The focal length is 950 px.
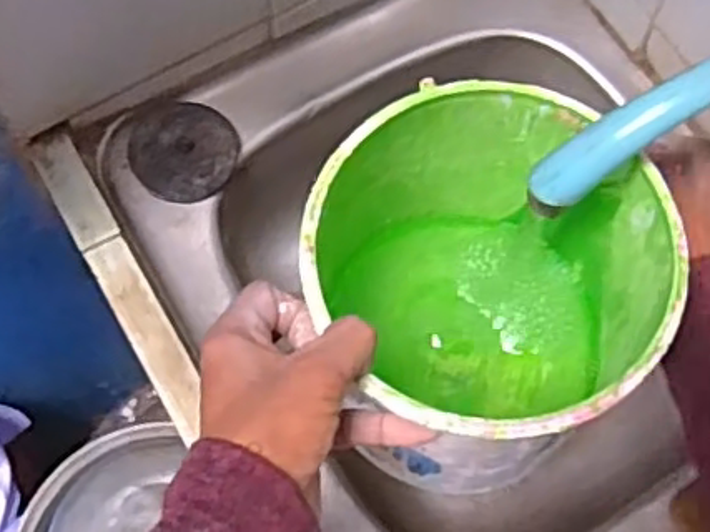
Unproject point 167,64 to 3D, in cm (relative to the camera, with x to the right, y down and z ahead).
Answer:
(-13.3, -14.3, 67.7)

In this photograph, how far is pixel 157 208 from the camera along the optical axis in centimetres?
69.2

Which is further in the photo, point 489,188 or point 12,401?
point 12,401

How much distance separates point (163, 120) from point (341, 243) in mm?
226

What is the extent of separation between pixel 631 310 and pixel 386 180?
0.154m

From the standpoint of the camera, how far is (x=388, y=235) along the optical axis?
0.596 meters

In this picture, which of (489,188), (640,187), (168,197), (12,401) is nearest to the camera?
(640,187)

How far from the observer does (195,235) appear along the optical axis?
69.2cm

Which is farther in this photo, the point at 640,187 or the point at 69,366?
the point at 69,366

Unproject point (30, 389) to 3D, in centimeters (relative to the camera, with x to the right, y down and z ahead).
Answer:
(-36.9, 14.1, 109.0)

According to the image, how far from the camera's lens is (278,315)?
439 mm

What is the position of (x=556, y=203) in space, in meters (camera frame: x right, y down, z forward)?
(0.093, -0.029, 0.436)

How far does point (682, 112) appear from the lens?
0.423m

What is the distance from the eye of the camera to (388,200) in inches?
21.95

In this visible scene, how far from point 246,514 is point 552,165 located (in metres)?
0.208

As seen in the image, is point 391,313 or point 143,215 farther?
point 143,215

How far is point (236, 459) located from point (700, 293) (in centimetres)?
29.2

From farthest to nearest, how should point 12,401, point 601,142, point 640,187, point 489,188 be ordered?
point 12,401 > point 489,188 > point 640,187 > point 601,142

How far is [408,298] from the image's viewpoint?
61.5cm

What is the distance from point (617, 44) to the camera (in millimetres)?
770

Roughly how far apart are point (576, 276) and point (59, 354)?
0.712 m

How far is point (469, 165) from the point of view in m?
0.553

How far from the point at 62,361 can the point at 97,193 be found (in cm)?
48.9
